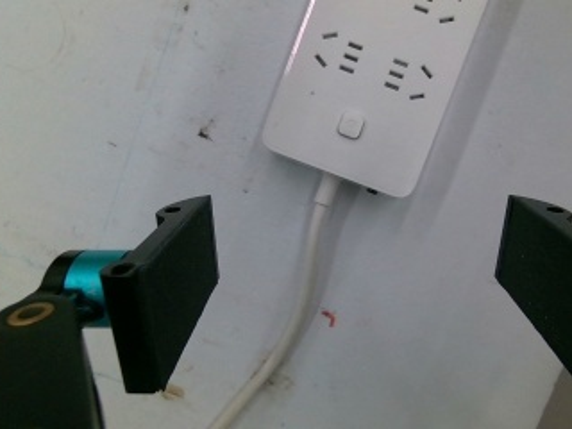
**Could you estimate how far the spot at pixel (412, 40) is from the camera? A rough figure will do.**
Approx. 0.19m

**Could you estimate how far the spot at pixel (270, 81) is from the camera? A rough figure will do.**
Approx. 0.23m

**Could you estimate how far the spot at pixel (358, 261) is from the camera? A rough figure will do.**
Approx. 0.23m

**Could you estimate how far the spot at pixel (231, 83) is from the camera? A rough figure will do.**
Approx. 0.24m

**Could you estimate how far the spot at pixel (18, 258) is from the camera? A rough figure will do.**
Approx. 0.26m

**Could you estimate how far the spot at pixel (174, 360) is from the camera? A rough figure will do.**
Approx. 0.08m

